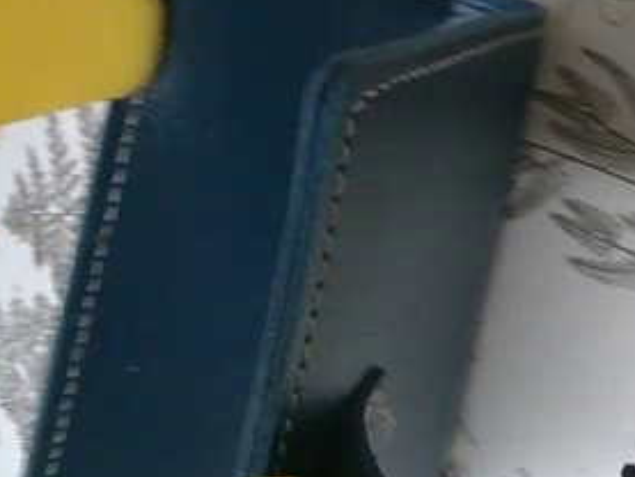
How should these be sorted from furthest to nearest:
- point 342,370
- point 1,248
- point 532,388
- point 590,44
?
1. point 1,248
2. point 532,388
3. point 590,44
4. point 342,370

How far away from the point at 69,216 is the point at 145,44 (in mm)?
149

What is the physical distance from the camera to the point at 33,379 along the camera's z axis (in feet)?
0.994

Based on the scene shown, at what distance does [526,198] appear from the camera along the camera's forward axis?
0.153 meters

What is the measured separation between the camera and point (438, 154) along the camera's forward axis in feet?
0.402

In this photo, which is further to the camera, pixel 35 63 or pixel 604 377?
pixel 604 377

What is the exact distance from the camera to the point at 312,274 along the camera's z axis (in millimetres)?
102

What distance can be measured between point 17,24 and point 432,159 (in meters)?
0.056

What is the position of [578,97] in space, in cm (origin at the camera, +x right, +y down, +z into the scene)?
(4.3, -2.3, 14.3)

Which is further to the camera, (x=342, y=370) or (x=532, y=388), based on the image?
(x=532, y=388)

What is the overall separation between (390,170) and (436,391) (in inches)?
2.24

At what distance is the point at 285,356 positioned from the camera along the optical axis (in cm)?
10.5

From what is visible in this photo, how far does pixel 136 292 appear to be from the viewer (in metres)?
0.150

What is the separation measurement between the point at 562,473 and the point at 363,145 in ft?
0.278

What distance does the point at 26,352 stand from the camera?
0.303 m

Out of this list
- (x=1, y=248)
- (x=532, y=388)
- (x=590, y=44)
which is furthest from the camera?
(x=1, y=248)

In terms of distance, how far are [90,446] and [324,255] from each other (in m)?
0.070

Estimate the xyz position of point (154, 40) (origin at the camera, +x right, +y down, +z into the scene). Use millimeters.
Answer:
(-23, -28, 130)

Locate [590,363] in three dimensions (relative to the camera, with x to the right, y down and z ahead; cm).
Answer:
(4.6, 2.1, 14.9)

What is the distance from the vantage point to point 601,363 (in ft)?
0.485

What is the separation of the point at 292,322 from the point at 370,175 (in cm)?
1.9

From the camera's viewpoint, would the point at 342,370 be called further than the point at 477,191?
No

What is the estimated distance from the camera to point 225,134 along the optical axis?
147 mm
